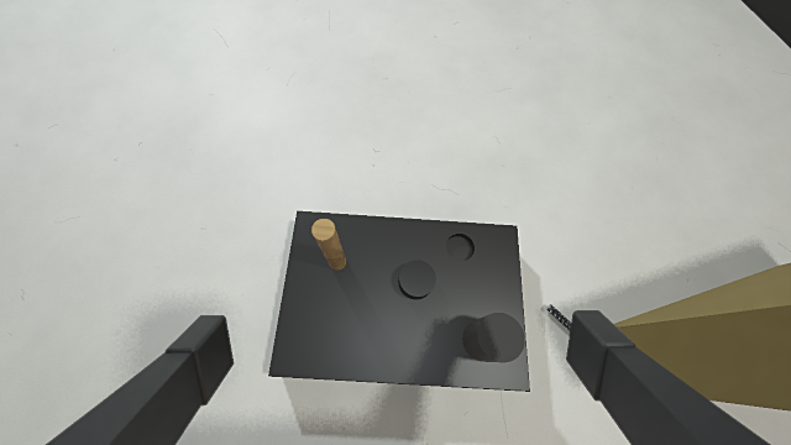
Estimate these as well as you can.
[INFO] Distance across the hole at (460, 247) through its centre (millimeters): 17
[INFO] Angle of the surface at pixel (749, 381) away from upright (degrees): 0
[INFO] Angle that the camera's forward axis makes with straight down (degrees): 21
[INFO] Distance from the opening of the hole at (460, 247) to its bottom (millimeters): 6
